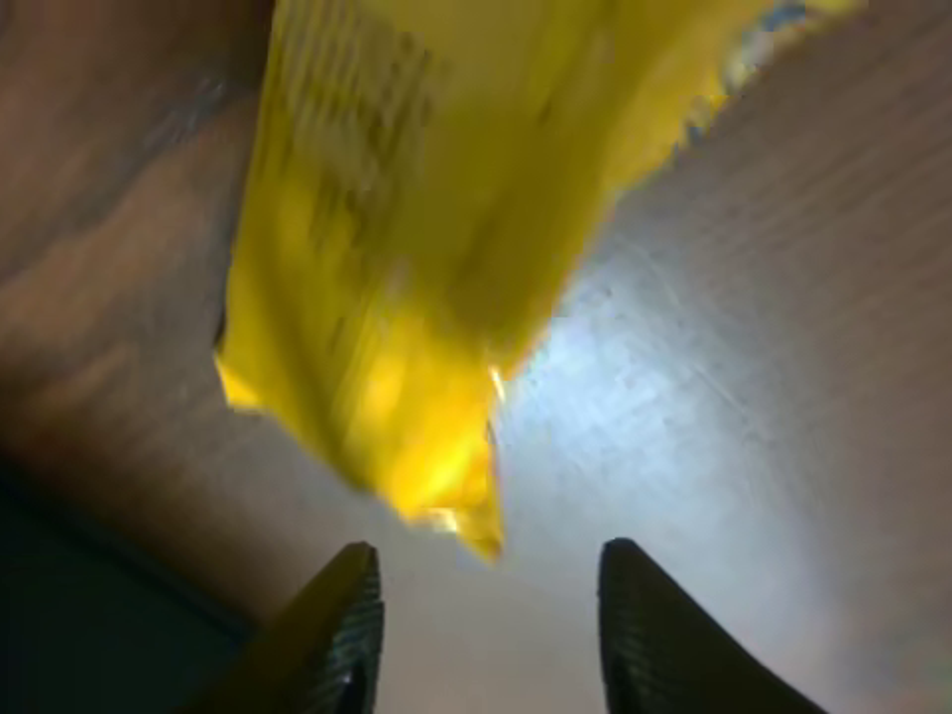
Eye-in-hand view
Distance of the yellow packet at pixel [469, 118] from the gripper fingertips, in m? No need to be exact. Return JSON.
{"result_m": 0.07}

